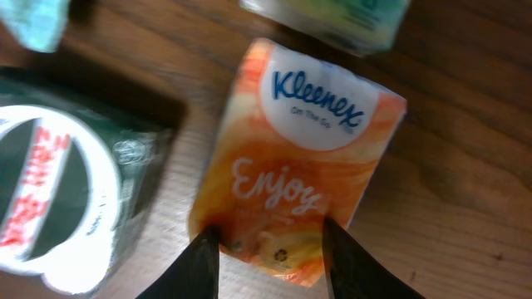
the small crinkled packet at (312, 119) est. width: 1.9 inches
